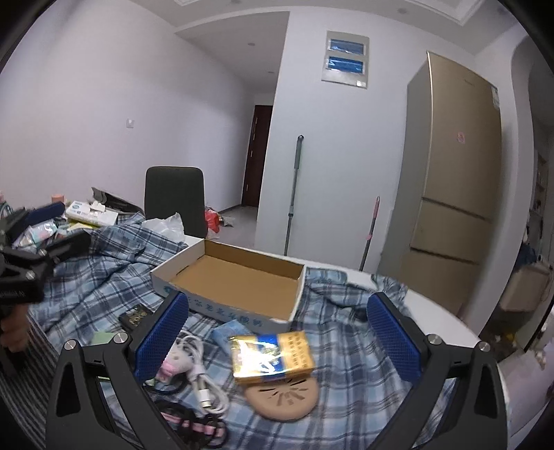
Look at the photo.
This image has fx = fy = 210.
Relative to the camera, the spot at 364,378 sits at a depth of 0.21 m.
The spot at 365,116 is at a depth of 1.21 m.
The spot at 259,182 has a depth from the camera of 4.26 m.
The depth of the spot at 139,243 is 0.40 m.
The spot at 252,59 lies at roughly 2.25 m from the camera.
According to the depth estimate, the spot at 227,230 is 2.99 m from the camera.
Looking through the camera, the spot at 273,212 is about 1.55 m away.
